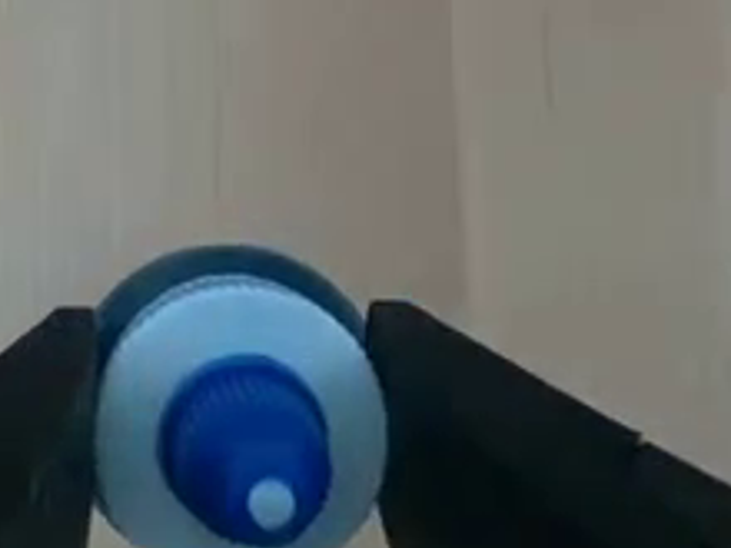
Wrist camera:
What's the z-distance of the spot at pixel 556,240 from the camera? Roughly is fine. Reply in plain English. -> It's roughly 216 mm from the lens.
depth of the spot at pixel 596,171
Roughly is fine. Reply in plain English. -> 218 mm.
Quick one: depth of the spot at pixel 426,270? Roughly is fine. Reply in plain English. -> The camera is 212 mm from the spot at pixel 426,270.
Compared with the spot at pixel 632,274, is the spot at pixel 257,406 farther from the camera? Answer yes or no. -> No
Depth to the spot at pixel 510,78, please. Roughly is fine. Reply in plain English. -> Looks like 218 mm.
